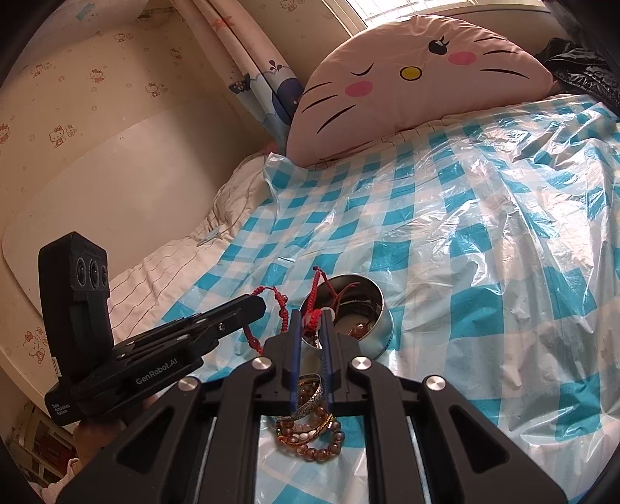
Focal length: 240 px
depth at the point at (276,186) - 77.3 centimetres
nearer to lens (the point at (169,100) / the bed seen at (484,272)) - The bed seen at (484,272)
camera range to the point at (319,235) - 50.1 centimetres
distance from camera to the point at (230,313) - 15.3 centimetres
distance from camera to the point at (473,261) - 22.1 centimetres
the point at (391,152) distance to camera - 66.2 centimetres
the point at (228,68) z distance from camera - 73.6 centimetres
